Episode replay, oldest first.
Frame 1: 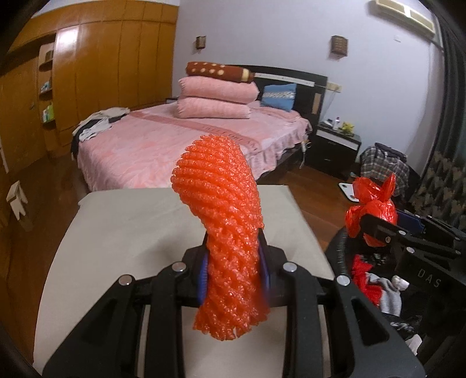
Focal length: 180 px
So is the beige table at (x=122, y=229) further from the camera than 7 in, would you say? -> Yes.
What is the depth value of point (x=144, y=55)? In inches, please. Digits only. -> 85.8
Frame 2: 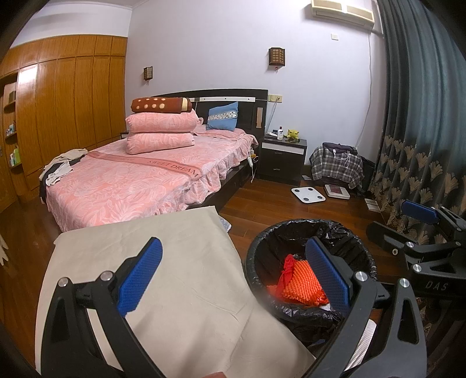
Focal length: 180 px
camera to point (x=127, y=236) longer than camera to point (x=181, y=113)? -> No.
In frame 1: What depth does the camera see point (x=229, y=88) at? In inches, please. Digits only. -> 47.6
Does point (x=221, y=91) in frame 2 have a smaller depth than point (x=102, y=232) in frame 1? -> No.
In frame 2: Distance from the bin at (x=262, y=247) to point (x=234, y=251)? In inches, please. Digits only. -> 2.8
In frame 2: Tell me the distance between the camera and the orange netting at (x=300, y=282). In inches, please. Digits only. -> 15.2
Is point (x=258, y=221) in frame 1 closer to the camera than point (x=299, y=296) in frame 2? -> Yes.
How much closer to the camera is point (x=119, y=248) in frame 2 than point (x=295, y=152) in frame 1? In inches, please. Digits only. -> 43.6
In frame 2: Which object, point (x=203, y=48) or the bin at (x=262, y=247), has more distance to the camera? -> point (x=203, y=48)
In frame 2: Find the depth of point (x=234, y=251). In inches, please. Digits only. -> 17.5
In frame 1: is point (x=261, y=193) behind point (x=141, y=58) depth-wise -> No.
